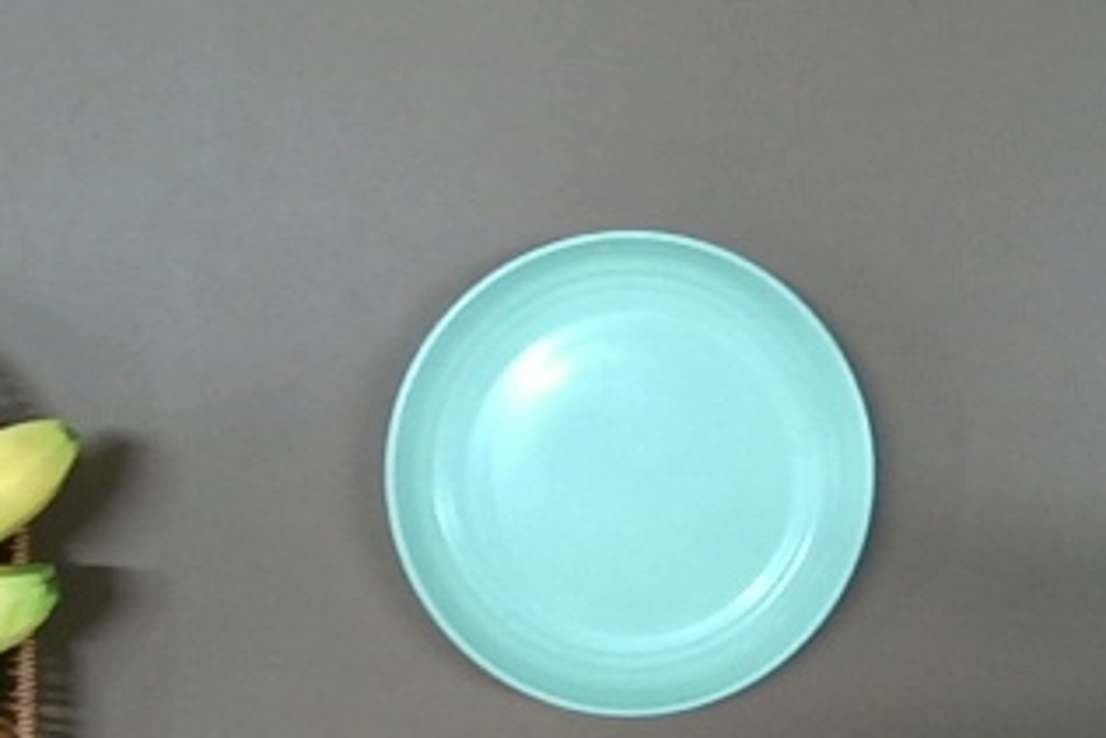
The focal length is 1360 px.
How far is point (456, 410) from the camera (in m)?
0.57
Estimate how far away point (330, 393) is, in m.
0.58
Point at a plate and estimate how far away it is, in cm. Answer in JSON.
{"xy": [631, 477], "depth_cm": 57.3}
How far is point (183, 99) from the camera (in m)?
0.56
